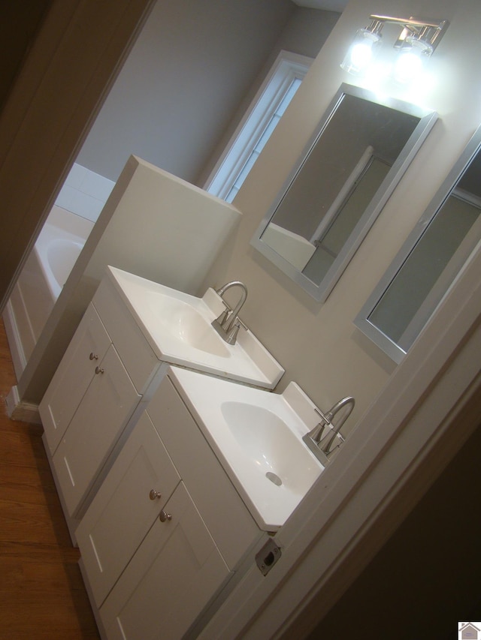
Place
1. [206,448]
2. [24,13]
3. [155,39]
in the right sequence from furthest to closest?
1. [155,39]
2. [206,448]
3. [24,13]

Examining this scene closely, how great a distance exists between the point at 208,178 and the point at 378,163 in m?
2.34

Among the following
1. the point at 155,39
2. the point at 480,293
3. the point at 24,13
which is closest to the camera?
the point at 24,13

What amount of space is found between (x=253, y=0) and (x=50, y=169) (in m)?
3.87

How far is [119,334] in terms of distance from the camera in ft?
5.98

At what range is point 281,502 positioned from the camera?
48.6 inches

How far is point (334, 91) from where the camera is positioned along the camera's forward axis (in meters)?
1.98

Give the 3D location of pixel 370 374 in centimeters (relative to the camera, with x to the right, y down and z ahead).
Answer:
(40, 17, 157)

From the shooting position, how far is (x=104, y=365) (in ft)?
6.12

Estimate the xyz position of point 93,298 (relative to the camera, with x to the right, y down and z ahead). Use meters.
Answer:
(-0.59, -0.09, 2.06)

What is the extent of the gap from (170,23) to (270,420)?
116 inches

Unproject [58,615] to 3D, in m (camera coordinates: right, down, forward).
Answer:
(-0.56, 0.91, 1.59)

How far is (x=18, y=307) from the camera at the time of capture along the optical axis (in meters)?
2.75

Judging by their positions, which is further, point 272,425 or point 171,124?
point 171,124

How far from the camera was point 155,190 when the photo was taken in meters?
2.06

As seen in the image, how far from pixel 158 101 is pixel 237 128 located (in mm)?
585

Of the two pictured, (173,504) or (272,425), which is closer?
(173,504)

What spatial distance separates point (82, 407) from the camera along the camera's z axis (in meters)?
1.92

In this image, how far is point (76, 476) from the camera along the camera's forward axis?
6.08 ft

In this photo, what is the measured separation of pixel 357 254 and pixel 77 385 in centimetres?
116

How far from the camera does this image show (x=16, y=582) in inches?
63.1

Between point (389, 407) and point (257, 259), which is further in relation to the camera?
point (257, 259)

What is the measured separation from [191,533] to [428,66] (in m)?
1.57
